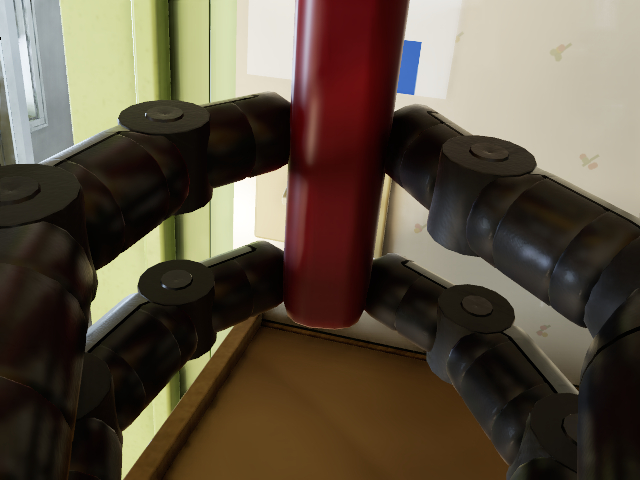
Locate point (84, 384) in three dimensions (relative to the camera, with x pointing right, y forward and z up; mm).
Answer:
(-39, 101, -24)

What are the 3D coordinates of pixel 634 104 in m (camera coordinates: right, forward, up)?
(0.223, 0.425, 0.096)

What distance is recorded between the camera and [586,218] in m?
0.086

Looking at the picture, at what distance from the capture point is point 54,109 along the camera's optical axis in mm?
3948

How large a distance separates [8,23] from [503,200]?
287.2 centimetres

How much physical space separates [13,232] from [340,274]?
0.230ft

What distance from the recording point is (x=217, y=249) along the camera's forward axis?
565 mm

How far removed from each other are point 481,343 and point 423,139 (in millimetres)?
41

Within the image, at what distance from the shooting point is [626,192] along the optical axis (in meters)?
0.450

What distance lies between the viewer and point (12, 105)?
101.89 inches

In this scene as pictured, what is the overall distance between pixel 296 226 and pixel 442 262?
0.401m

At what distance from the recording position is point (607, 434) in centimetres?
5.8

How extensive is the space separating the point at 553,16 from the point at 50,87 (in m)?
4.031

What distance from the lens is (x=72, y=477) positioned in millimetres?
86

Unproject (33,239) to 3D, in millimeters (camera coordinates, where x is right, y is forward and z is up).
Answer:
(-34, 71, 0)

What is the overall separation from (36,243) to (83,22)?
0.483 meters

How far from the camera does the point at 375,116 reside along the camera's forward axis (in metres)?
0.110

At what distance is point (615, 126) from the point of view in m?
0.434

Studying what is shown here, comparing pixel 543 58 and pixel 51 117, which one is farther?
pixel 51 117

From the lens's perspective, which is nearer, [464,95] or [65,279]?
[65,279]

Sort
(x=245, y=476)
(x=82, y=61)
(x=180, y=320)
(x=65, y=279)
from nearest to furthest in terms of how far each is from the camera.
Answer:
(x=65, y=279) < (x=180, y=320) < (x=245, y=476) < (x=82, y=61)

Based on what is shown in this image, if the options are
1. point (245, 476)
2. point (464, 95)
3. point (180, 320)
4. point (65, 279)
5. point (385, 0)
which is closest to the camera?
point (65, 279)

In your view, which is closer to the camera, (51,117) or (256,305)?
(256,305)
